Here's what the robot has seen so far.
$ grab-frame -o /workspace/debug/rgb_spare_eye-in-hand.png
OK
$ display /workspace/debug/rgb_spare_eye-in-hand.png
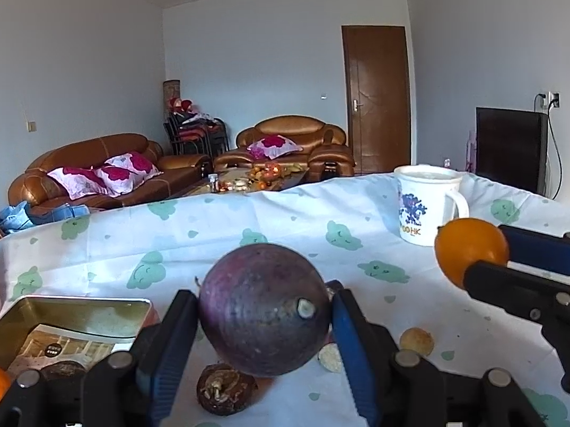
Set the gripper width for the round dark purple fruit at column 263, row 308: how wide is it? ~46mm
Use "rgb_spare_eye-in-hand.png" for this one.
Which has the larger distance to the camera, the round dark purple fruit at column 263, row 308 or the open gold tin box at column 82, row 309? the open gold tin box
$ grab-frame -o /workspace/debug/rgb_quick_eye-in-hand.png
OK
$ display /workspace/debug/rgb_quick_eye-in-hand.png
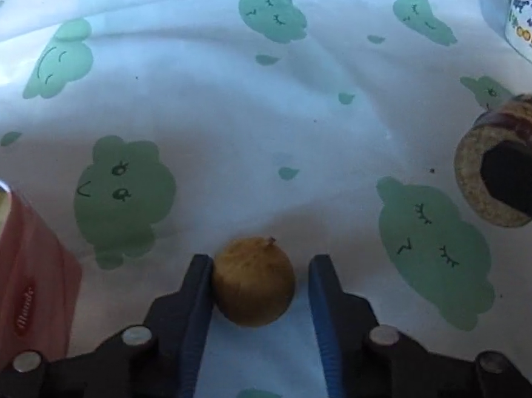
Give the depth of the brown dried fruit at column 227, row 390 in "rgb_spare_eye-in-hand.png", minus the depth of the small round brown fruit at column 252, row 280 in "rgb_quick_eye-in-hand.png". 82mm
